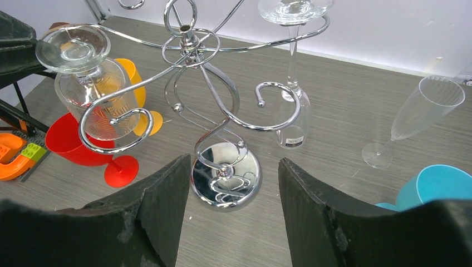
Lateral offset, tool tip to the blue cup? -> right 282 millimeters
So is the champagne flute at x=438, y=95 left of the fingers, or right of them? -> right
Checking: how far is the champagne flute at x=438, y=95 from my camera right now? -> about 342 millimeters
